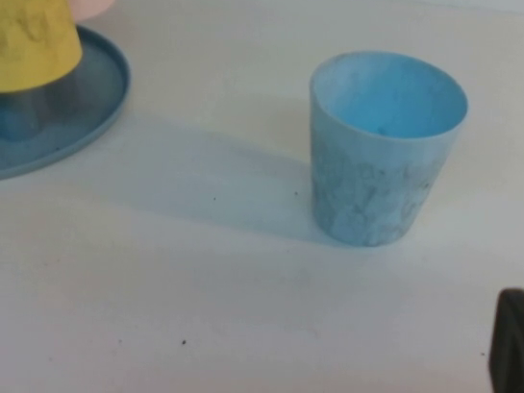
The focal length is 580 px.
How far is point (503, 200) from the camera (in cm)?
36.3
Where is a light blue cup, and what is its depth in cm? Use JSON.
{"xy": [386, 148], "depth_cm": 26.0}
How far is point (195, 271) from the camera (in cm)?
30.2
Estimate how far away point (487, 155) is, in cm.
39.5
